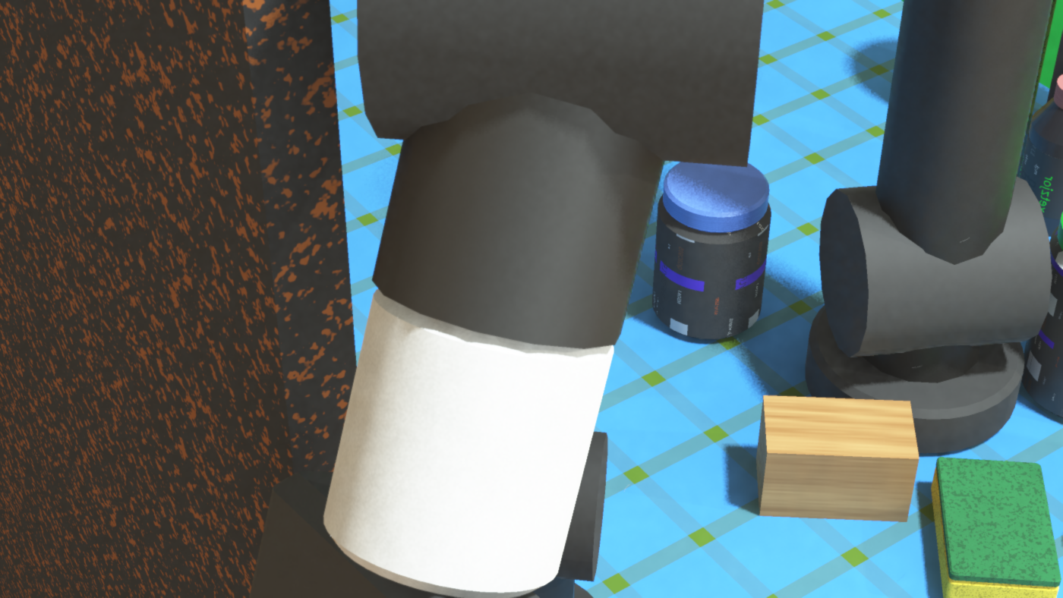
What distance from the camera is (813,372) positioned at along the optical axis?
3.596ft

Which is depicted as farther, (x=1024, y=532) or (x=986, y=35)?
(x=1024, y=532)

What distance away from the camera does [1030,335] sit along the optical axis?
104.9 centimetres

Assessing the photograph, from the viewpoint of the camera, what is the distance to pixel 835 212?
3.475ft

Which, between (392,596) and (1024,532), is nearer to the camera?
(392,596)

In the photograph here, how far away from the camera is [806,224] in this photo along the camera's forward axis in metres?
1.25

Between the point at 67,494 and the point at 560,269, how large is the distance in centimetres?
39.3

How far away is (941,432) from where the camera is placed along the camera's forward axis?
3.473 ft

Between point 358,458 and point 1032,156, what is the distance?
92.1cm

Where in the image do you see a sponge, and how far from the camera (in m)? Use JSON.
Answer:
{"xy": [994, 530], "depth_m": 0.992}

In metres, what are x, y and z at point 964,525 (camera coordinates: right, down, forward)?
(0.235, 0.123, 0.994)

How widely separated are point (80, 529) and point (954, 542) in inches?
19.32

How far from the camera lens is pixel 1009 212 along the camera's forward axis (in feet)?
3.36

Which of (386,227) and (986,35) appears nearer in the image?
(386,227)

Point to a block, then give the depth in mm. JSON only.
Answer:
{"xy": [836, 458], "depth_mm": 1003}

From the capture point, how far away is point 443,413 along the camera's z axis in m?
0.37

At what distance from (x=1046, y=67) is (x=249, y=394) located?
153.1cm

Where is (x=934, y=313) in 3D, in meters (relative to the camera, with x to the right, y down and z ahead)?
(0.224, 0.008, 1.020)

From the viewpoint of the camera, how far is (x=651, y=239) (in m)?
1.23
